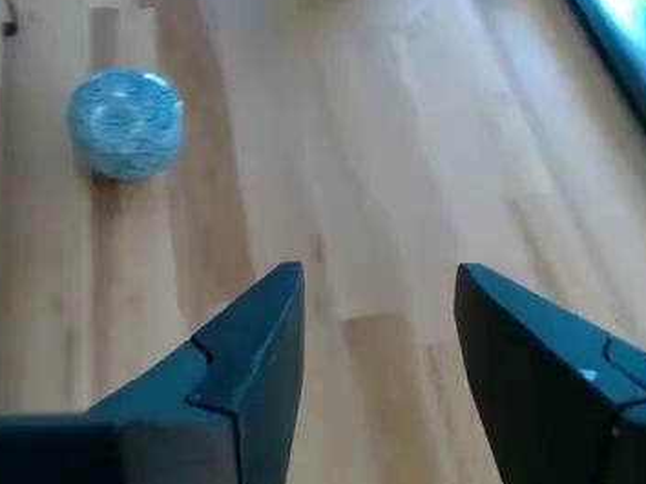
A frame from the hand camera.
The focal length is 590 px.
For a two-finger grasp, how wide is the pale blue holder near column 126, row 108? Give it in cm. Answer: 6.0 cm
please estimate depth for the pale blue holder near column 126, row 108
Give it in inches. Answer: 13.0 in
